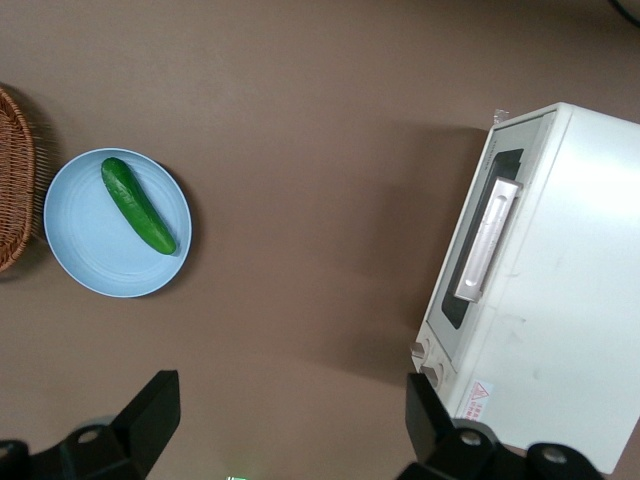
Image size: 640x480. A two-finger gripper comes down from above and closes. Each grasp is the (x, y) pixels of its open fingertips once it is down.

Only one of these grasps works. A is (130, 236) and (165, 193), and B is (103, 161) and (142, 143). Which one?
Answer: A

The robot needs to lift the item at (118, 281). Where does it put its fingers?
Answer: [[121, 272], [122, 302]]

